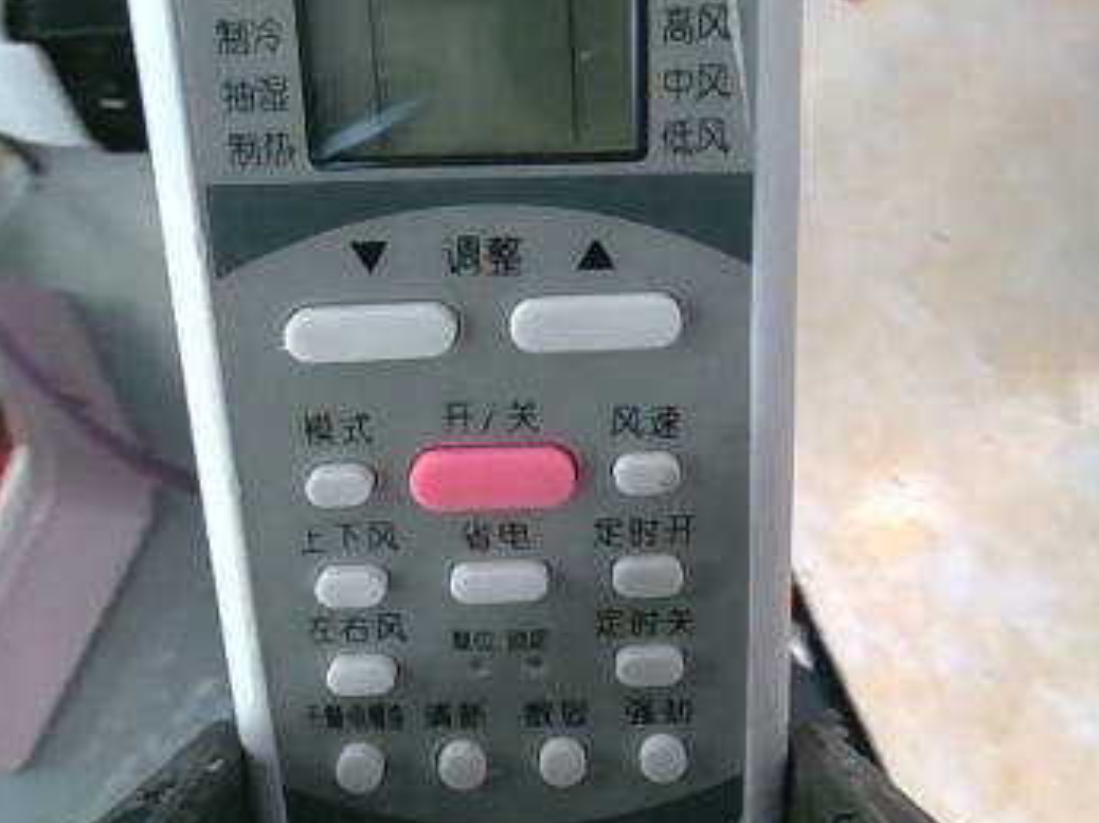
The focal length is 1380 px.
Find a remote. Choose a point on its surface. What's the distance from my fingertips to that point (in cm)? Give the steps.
Where the fingertips would meet: at (532, 755), depth ≈ 14.9 cm
Remote: at (493, 398), depth ≈ 11.7 cm
Forward = object depth - fingertip depth = 11.7 - 14.9 = -3.2 cm
Right of the fingertips ≈ -0.2 cm
Down from the fingertips ≈ -3.5 cm
Distance = √(forward² + right² + down²) = √((-3.2)² + (-0.2)² + (-3.5)²) = 4.7 cm
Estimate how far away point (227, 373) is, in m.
0.117
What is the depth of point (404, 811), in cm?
13.2
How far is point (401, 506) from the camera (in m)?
0.121
